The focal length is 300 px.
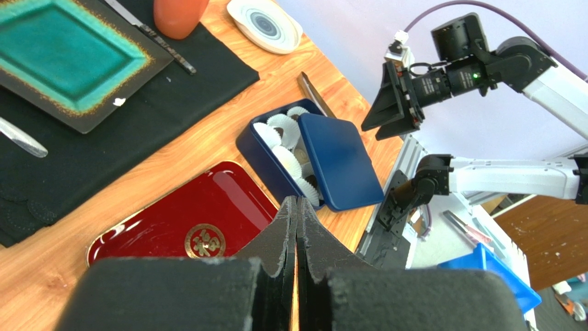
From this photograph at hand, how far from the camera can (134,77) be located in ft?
1.426

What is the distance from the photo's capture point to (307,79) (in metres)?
0.708

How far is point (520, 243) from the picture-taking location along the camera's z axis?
2.349 meters

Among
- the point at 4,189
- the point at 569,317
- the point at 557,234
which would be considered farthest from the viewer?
the point at 569,317

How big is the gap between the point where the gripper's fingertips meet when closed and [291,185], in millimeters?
323

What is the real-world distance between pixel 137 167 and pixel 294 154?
0.895ft

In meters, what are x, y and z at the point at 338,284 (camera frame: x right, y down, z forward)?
(0.004, 0.013, 0.032)

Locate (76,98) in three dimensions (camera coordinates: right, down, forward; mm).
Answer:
(-283, -90, 377)

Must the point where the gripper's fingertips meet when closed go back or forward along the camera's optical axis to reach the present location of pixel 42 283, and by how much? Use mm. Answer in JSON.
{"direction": "forward", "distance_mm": 141}

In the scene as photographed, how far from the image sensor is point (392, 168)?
0.771m

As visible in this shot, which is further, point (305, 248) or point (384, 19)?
point (384, 19)

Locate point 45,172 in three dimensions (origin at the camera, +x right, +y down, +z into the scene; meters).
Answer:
(-0.280, 0.004, 0.327)

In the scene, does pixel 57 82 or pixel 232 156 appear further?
pixel 232 156

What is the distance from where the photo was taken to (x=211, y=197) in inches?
17.11

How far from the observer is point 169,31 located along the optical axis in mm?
523

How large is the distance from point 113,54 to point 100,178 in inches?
8.07

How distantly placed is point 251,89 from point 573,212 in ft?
8.665

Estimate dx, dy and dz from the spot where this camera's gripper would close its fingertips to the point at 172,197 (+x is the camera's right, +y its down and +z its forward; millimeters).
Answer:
(-168, 20, 250)

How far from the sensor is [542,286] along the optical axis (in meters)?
2.417

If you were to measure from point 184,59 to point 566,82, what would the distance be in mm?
608

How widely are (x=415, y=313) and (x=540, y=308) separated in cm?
399.7

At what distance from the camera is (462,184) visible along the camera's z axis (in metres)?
0.585

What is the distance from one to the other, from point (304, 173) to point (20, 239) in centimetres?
38.5

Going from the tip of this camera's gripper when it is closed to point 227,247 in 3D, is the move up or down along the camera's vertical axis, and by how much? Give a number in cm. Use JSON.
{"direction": "down", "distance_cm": 9.0}

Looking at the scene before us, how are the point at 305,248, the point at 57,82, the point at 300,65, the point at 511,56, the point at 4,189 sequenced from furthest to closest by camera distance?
the point at 300,65
the point at 511,56
the point at 57,82
the point at 4,189
the point at 305,248

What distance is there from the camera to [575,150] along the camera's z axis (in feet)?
2.511

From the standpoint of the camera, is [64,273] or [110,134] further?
[110,134]
